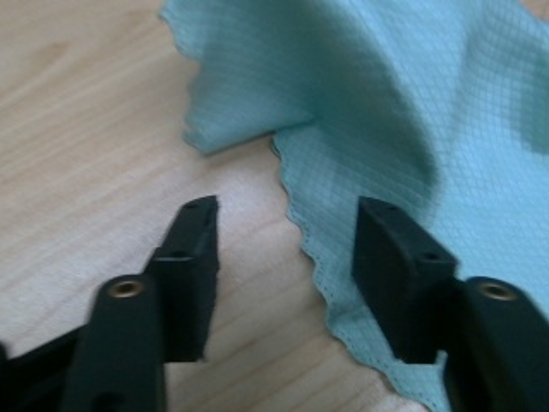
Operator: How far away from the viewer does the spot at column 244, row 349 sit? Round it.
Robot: 11cm.
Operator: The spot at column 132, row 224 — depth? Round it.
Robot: 12cm.
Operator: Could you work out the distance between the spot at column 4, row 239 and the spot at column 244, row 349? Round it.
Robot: 8cm.
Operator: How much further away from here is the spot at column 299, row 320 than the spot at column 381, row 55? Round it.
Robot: 2cm.
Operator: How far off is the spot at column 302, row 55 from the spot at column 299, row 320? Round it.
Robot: 7cm.
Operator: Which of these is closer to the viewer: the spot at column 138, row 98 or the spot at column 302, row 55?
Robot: The spot at column 302, row 55.
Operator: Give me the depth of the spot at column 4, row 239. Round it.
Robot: 11cm.
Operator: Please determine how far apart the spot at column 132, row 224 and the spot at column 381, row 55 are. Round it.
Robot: 9cm.
